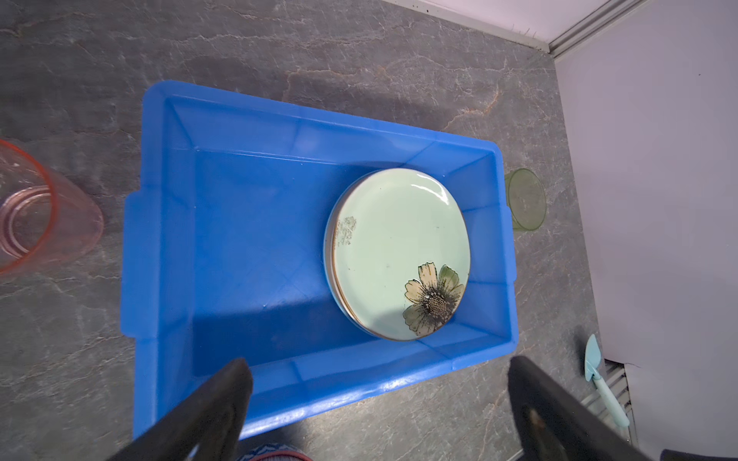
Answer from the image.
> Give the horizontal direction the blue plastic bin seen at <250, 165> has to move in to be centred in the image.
Right
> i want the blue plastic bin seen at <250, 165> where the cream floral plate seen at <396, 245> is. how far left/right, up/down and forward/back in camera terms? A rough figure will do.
0.17 meters to the right, then 0.09 meters down, then 0.04 meters forward
